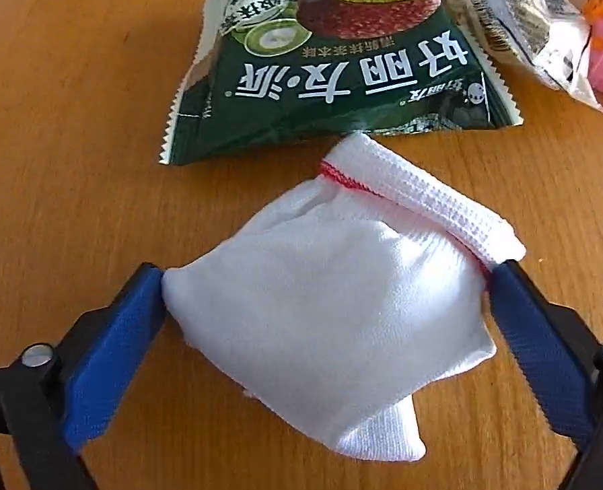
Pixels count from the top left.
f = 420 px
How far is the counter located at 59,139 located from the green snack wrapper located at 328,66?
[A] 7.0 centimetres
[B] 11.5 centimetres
[B] 11.5 centimetres
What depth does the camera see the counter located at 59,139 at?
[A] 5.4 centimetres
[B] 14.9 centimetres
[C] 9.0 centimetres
[B] 14.9 centimetres
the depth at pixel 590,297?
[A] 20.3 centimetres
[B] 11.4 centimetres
[B] 11.4 centimetres
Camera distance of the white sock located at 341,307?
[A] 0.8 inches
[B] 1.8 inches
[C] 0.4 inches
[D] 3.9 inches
[D] 3.9 inches
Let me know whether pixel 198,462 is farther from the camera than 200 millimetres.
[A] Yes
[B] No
[B] No
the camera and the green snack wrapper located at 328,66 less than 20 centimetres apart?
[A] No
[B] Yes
[B] Yes
